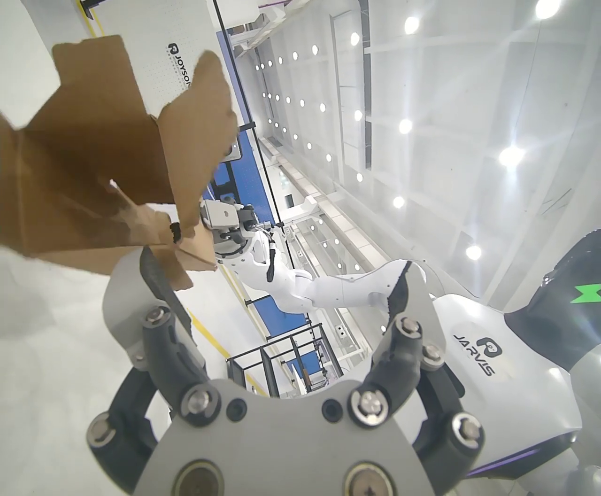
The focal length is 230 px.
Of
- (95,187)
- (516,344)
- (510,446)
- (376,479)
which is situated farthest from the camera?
(516,344)

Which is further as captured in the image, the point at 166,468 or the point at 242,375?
the point at 242,375

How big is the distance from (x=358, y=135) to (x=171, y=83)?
4285 mm

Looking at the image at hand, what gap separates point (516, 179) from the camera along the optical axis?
9.686 ft

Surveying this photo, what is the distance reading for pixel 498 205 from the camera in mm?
3275

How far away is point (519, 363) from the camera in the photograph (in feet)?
0.998

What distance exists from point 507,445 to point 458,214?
4649 millimetres

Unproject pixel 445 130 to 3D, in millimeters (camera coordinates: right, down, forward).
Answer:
(2600, -1988, 3530)

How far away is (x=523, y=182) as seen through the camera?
2.895 meters

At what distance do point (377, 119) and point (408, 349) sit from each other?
5634 mm

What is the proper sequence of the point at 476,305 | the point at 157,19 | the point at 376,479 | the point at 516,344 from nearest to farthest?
the point at 376,479, the point at 516,344, the point at 476,305, the point at 157,19

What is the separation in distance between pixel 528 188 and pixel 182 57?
15.001 ft

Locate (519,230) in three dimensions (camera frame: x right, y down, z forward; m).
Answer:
(3.448, -0.318, 3.119)

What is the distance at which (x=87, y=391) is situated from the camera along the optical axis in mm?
233

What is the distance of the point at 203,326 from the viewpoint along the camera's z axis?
6.963 ft

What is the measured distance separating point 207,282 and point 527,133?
4.523m

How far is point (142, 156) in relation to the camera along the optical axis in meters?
0.123

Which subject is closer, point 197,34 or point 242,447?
point 242,447

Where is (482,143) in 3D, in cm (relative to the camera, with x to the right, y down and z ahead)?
(290.4, -161.6, 315.2)

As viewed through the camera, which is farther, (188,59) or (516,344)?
(188,59)

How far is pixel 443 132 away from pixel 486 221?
64.10 inches

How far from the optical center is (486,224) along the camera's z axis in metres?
3.534

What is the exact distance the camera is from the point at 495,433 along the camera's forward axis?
0.275 meters
